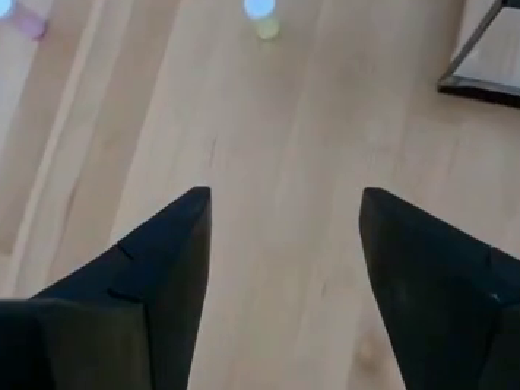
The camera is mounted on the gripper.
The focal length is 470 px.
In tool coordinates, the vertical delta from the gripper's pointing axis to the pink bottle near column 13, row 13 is 0.01 m up.
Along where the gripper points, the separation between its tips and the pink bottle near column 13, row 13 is 0.37 m.
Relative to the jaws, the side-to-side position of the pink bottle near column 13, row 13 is 0.23 m to the left.
